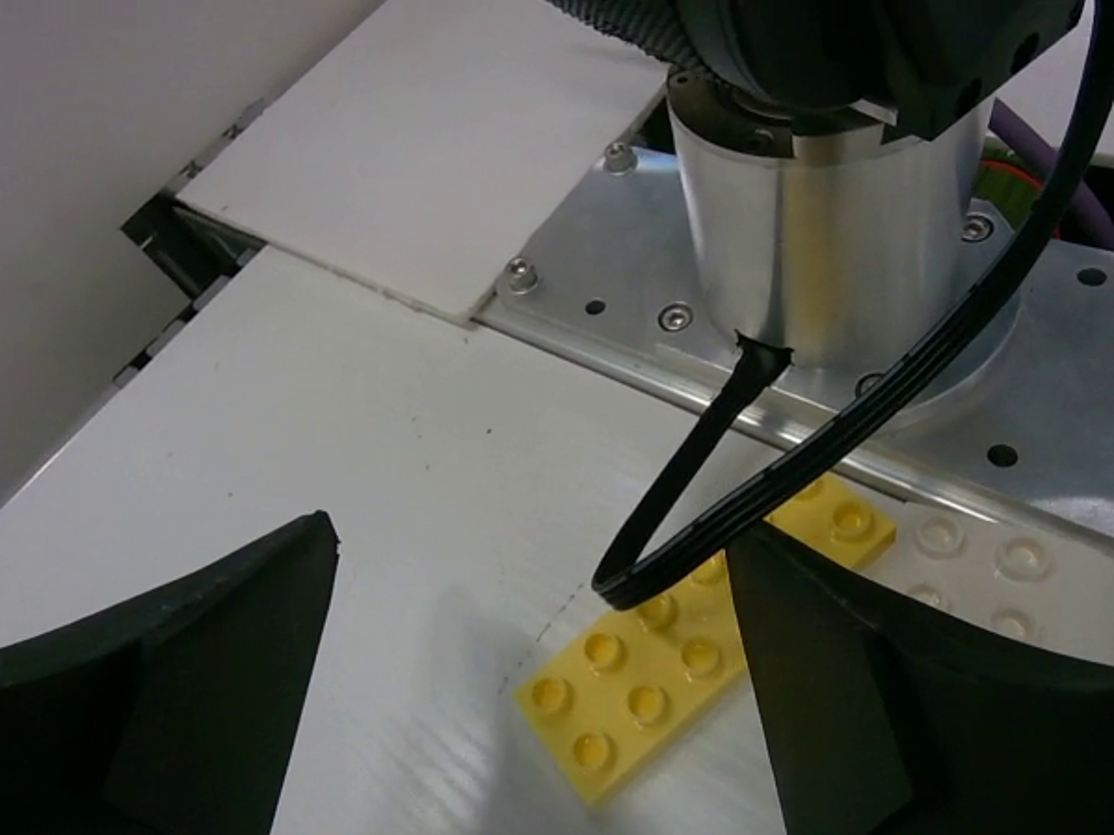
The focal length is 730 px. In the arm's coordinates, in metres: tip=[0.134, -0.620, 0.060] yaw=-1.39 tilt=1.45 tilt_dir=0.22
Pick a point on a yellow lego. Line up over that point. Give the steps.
Yellow lego: at (610, 702)
Where the gripper would land: (598, 615)
Gap right in the image ≈ 0.005 m
Gap up in the image ≈ -0.024 m
Image right, in the arm's axes = (cos(yaw), sin(yaw)) = (cos(-1.39), sin(-1.39)) = (0.180, -0.984)
Image up, in the arm's axes = (-sin(yaw), cos(yaw)) = (0.984, 0.180)
Move = gap right × image right + gap up × image up = 0.005 × (0.180, -0.984) + (-0.024) × (0.984, 0.180) = (-0.023, -0.009) m
New position = tip + move = (0.134, -0.620) + (-0.023, -0.009) = (0.111, -0.629) m
Distance to move = √((-0.023)² + (-0.009)²) = 0.025 m
Lined up already (within 0.02 m)? 0.025 ≥ 0.02, so no
